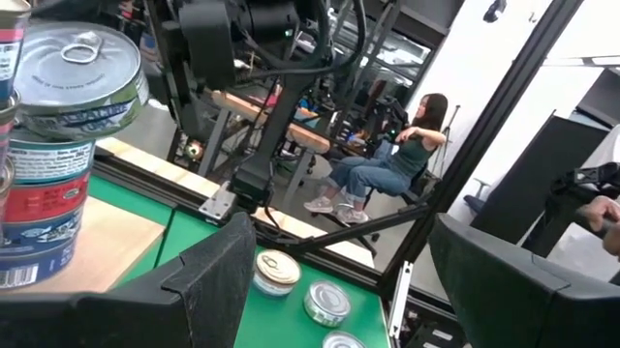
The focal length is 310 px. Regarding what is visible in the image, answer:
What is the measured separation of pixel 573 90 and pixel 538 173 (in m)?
1.280

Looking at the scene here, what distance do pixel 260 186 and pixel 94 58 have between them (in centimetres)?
44.4

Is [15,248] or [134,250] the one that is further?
[134,250]

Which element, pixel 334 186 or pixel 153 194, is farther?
pixel 334 186

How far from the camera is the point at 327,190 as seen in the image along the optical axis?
294.6 centimetres

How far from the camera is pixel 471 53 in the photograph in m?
4.257

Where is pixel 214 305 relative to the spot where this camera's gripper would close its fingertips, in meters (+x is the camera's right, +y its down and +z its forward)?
(-0.033, 0.011, -0.037)

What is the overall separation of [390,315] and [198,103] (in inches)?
21.92

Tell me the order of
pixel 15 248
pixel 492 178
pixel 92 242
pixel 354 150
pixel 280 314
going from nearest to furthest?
pixel 15 248, pixel 92 242, pixel 280 314, pixel 354 150, pixel 492 178

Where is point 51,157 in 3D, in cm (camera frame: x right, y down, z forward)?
(-16.7, -1.3, 19.8)

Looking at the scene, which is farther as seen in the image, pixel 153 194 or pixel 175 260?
pixel 153 194

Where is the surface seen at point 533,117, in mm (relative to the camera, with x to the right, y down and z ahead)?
(2496, -679, 3519)

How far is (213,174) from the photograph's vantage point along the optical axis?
2.253 metres

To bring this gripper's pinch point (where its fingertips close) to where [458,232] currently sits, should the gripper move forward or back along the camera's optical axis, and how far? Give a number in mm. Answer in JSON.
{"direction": "back", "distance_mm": 21}

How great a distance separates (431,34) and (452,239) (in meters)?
5.237

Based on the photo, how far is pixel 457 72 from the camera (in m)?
4.375

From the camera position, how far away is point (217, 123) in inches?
79.96

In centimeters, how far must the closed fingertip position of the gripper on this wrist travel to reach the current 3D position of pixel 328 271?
61.2

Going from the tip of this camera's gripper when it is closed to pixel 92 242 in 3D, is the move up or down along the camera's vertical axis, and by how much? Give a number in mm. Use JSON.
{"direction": "down", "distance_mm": 44}

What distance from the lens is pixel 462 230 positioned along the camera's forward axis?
0.089 meters

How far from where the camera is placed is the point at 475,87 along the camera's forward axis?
4.265 m

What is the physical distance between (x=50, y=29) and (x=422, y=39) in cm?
514.0

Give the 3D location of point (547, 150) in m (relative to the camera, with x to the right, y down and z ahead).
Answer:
(2.176, -0.250, 2.877)

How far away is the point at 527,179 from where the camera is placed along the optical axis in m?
2.973

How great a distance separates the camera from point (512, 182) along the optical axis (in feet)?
10.212

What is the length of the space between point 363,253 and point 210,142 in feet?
5.161

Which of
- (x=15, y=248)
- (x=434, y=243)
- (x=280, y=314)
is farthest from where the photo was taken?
(x=280, y=314)
